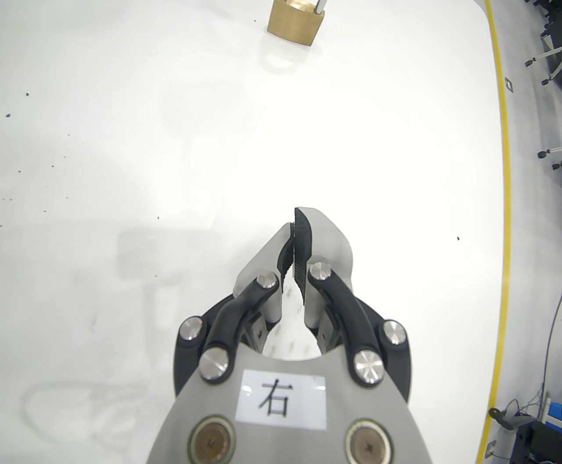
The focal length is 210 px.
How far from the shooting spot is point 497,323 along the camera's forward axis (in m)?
0.246

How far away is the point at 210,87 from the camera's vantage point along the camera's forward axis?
0.552 feet

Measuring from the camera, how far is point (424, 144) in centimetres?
22.9

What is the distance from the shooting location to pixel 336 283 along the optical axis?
7.7 centimetres

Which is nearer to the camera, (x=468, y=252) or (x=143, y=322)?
(x=143, y=322)

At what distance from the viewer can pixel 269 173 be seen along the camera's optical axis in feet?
0.571

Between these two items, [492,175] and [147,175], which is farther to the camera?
[492,175]

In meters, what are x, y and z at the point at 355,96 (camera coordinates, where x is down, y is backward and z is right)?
(-0.125, -0.209, 0.071)

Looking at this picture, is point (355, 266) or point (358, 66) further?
point (358, 66)

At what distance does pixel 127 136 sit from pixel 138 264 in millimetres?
94

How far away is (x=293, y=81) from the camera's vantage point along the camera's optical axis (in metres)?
0.190

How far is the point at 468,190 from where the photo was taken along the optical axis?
0.805 feet

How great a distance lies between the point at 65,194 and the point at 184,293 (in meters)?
0.108

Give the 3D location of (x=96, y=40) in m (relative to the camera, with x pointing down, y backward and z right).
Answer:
(-0.143, -0.147, -0.151)

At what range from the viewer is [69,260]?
131 millimetres

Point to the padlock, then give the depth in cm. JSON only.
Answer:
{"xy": [294, 23], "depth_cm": 17.8}

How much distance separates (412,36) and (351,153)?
19.2 cm

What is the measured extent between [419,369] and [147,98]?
0.347 meters
